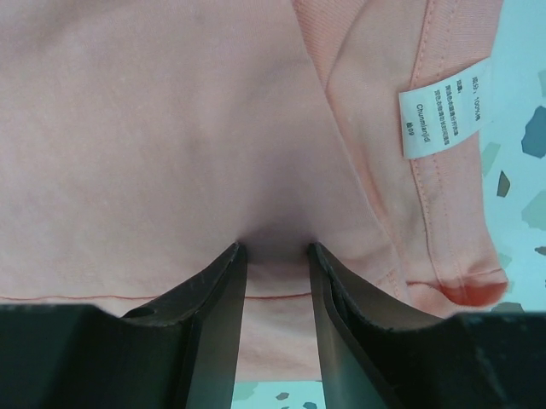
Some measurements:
With the camera unmoved, the horizontal direction the pink cloth at pixel column 173, row 129 must move in to be centred is right.
Best lateral move for the gripper to line up with the small white label: right.
